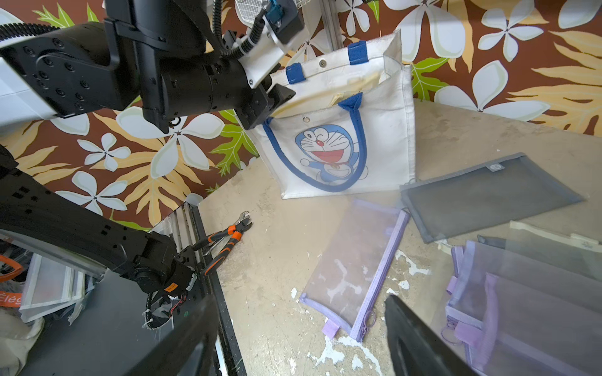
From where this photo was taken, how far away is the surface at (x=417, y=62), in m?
Close to 0.576 m.
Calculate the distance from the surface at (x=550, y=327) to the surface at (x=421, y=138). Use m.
They're about 0.390 m apart.
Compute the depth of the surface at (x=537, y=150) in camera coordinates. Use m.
About 0.394 m from the camera.
